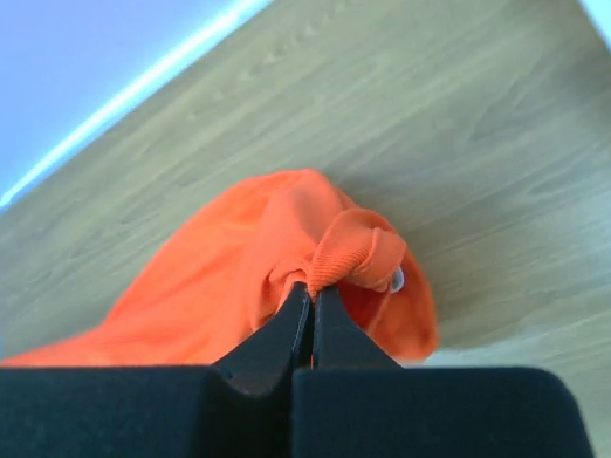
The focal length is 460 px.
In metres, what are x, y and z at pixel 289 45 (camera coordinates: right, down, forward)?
(-0.016, -0.189, 0.473)

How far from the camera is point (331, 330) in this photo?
99 mm

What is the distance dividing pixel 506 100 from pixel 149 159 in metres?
0.428

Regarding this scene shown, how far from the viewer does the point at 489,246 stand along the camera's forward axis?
0.338 m

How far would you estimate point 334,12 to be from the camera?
1.462 ft

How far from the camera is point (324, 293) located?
0.129 metres

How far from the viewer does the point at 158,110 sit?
588 millimetres

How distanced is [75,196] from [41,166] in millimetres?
116

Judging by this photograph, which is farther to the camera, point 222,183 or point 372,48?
point 222,183

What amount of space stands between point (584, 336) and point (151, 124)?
52.6cm

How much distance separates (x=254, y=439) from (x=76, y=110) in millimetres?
697

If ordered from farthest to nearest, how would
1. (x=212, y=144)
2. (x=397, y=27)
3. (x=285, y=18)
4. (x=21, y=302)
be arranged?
(x=21, y=302) → (x=212, y=144) → (x=285, y=18) → (x=397, y=27)

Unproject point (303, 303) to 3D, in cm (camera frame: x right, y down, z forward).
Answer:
(0.0, 2.0, 12.0)

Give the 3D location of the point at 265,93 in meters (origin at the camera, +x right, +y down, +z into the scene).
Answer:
(-0.042, -0.143, 0.486)

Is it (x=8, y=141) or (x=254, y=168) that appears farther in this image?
(x=8, y=141)

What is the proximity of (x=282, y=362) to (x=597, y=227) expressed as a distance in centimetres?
29.7

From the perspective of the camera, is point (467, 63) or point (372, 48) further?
point (372, 48)

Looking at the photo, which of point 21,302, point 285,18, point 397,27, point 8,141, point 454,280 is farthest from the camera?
point 21,302

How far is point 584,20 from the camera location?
0.315m

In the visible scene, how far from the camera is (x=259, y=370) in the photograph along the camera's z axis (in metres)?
0.078

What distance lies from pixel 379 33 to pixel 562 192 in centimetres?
21.5

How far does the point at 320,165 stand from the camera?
1.431 ft

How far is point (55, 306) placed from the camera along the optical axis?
26.79 inches
